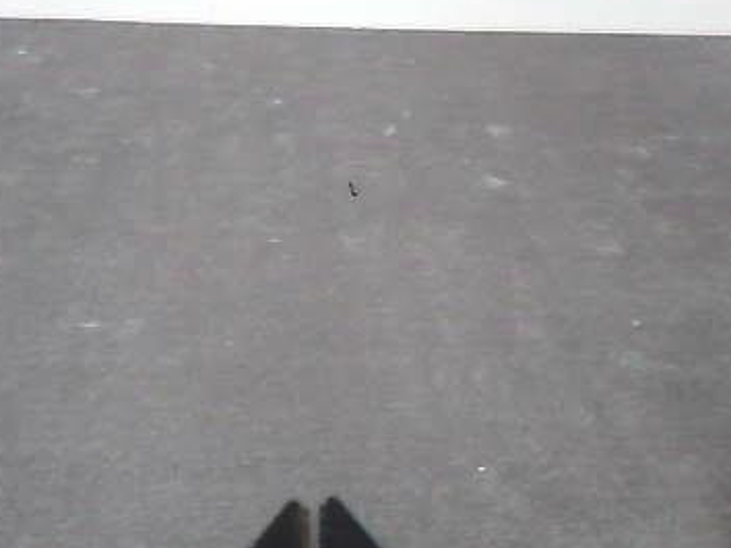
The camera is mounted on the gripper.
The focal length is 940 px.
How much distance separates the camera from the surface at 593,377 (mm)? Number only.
358
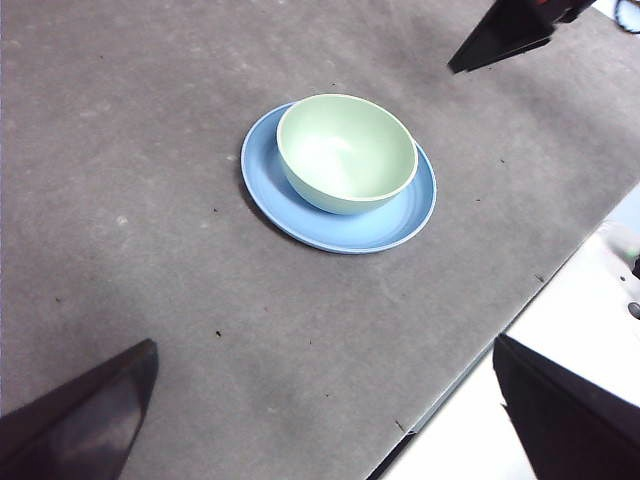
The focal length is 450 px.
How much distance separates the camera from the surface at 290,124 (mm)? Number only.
437
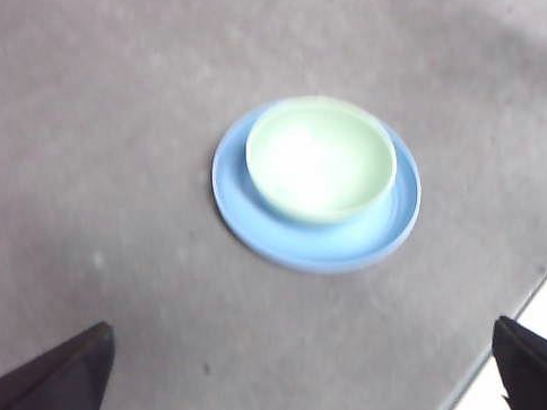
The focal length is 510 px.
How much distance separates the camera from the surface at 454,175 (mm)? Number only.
528
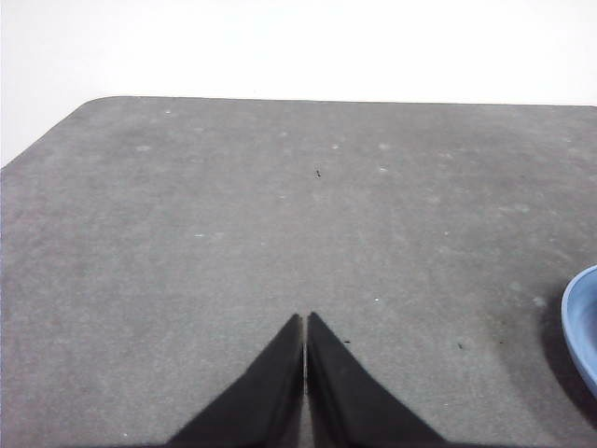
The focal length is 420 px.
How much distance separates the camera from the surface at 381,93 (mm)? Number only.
704
